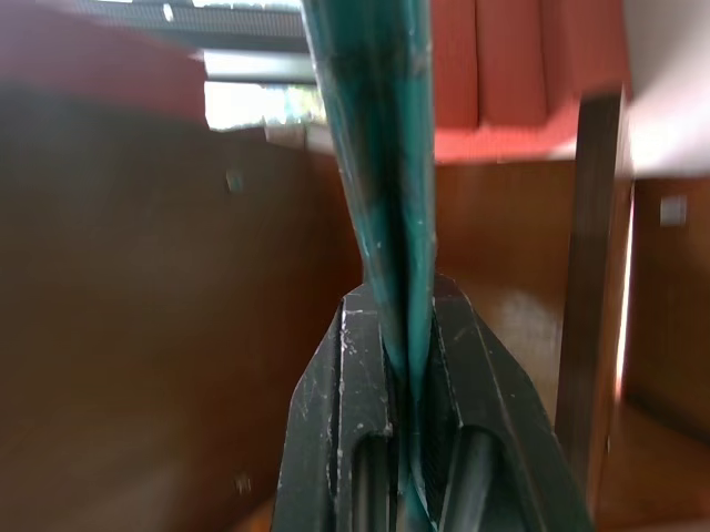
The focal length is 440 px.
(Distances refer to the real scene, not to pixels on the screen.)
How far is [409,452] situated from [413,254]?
35 millimetres

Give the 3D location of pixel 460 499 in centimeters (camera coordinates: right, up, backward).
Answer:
(1.5, -3.4, -6.3)

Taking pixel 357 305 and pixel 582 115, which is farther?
pixel 582 115

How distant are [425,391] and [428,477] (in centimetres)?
1.3

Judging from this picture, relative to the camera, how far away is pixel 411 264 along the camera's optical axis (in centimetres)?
6.1

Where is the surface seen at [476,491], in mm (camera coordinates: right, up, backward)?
(17, -32, -61)

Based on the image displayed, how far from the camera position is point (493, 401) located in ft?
0.201

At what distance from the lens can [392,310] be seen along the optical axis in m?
0.064

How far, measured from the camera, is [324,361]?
0.069 metres

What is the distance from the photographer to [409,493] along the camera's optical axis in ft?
0.247

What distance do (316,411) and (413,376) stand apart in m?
0.016

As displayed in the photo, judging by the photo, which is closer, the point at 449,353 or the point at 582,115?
the point at 449,353

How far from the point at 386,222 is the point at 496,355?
0.091 feet

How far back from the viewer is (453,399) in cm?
6.2

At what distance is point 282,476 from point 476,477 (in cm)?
2.7

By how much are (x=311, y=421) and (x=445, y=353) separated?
0.075ft

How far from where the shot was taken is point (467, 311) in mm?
76

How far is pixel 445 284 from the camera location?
8.4cm

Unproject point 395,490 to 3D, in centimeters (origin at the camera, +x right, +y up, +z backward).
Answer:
(0.6, -3.2, -6.3)

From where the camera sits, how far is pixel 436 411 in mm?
65
